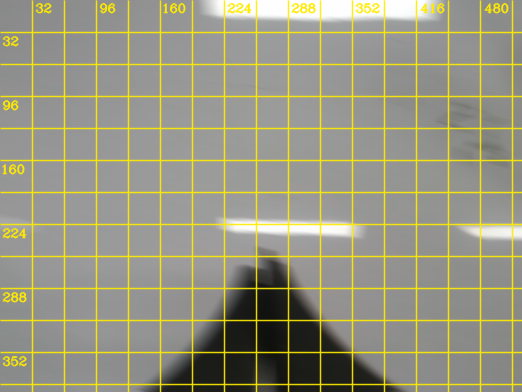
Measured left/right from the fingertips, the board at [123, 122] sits 12 cm left.
